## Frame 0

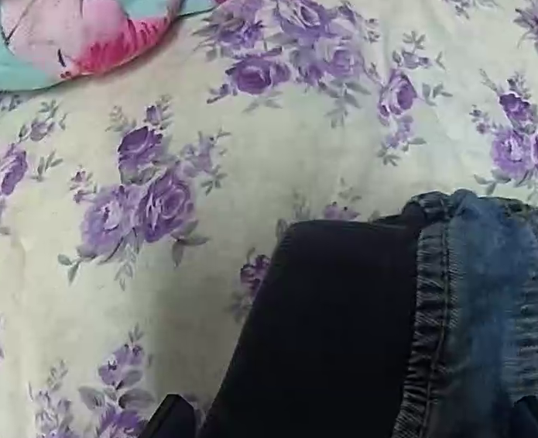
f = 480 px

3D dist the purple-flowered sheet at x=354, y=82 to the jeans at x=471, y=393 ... 122 mm
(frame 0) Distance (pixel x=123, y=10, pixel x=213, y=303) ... 110 mm
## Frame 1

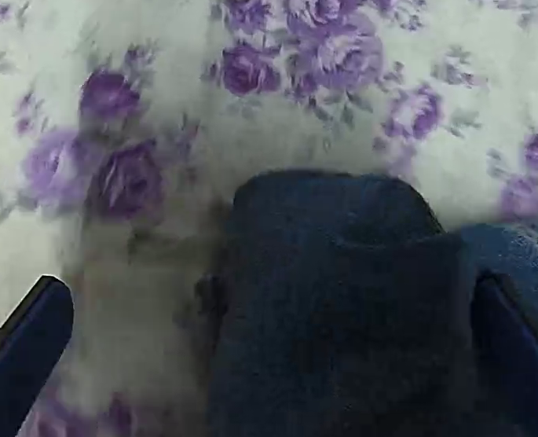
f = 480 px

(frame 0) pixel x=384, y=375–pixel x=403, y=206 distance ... 69 mm
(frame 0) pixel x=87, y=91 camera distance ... 174 mm
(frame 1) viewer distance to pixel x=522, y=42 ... 166 mm
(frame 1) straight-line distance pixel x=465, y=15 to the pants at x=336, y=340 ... 129 mm
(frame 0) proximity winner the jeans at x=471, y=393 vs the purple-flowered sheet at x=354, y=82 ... the jeans
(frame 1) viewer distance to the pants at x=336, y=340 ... 122 mm
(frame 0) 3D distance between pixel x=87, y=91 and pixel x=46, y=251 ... 63 mm
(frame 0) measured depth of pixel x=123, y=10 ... 159 mm
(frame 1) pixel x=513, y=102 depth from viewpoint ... 164 mm
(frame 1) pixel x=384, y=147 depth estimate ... 152 mm
